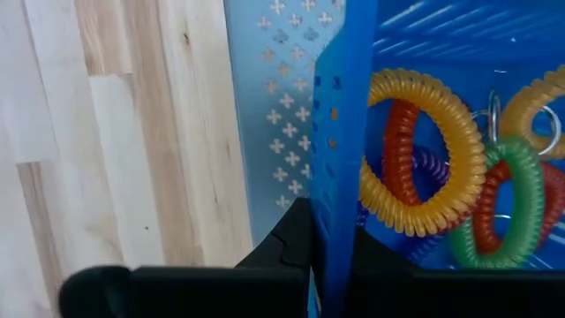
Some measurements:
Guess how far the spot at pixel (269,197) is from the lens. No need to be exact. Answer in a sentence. Looking through the camera, the spot at pixel (269,197) is about 16cm away.
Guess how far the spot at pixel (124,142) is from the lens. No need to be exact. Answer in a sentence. Looking through the camera, the spot at pixel (124,142) is about 30cm away.
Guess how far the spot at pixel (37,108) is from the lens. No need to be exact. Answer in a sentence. Looking through the camera, the spot at pixel (37,108) is about 29cm away.
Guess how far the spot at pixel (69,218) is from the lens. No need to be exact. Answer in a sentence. Looking through the camera, the spot at pixel (69,218) is about 31cm away.
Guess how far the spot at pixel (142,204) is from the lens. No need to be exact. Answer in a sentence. Looking through the camera, the spot at pixel (142,204) is about 31cm away.
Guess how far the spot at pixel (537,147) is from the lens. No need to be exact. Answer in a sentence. Looking through the camera, the spot at pixel (537,147) is about 13cm away.
